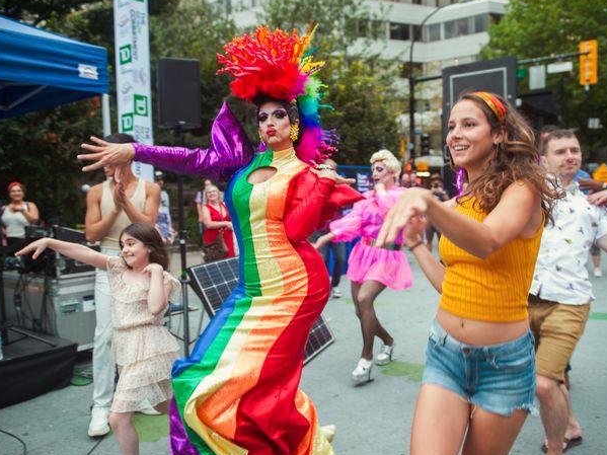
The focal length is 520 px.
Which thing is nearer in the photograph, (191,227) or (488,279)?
(488,279)

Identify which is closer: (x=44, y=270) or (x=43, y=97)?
(x=44, y=270)

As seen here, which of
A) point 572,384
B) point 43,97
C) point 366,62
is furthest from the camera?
point 366,62

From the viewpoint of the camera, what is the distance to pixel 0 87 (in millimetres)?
5107

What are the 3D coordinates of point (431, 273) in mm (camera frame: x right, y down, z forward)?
(533, 190, 2161)

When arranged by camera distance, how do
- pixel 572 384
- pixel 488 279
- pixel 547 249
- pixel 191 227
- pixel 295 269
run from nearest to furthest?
pixel 488 279 < pixel 295 269 < pixel 547 249 < pixel 572 384 < pixel 191 227

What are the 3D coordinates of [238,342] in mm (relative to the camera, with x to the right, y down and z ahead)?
(-307, 541, 2445)

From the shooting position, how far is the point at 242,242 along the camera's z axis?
264 centimetres

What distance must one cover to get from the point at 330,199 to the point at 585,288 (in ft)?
5.24

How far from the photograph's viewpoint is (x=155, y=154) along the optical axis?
276 cm

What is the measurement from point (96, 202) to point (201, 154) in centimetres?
142

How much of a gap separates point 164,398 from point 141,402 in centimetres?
18

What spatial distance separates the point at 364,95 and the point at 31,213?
1513 cm

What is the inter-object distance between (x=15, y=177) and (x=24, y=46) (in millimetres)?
8870

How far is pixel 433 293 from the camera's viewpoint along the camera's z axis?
815 centimetres

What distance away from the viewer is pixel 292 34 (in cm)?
294

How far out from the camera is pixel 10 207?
7.69m

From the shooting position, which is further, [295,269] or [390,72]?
[390,72]

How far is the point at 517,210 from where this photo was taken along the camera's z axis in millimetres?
1693

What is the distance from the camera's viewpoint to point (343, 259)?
8.12 metres

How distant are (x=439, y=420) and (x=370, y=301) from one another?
2.75m

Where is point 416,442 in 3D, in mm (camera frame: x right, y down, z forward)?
(395, 748, 1802)

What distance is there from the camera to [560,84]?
25280mm
